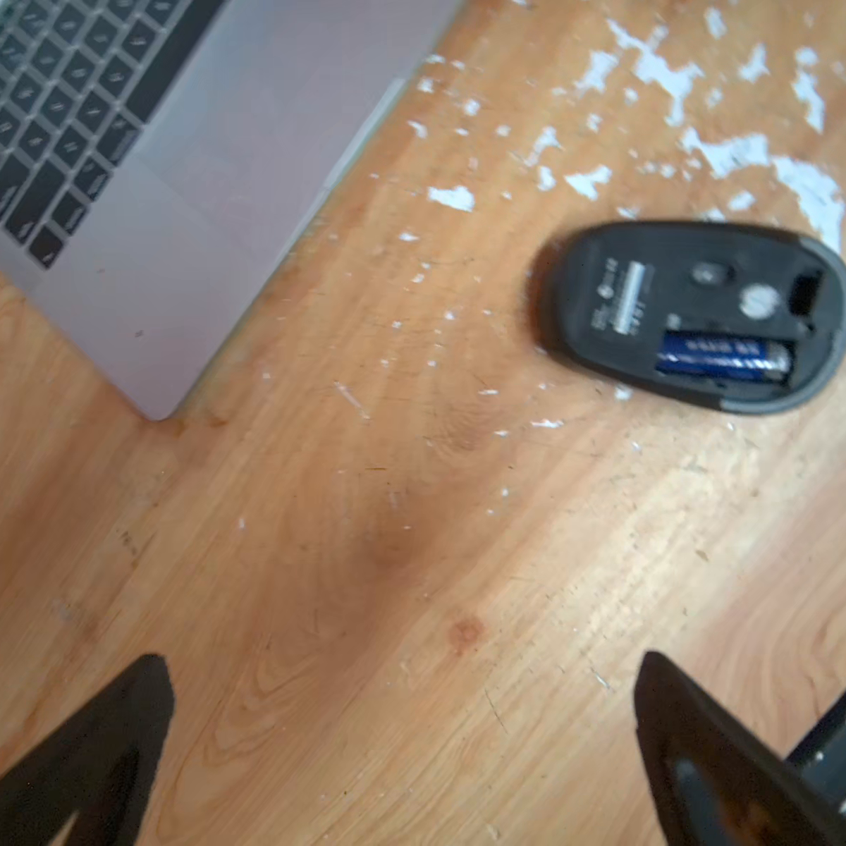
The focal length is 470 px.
**Left or right: which way does the laptop travel to reach the black mouse in this shot?**
right

**Hey, if I want the gripper to keep clear of the laptop, should it head down or up in the picture?**
down

**Would the gripper's fingertips pass the laptop on a forward move of 0.08 m?**
nope

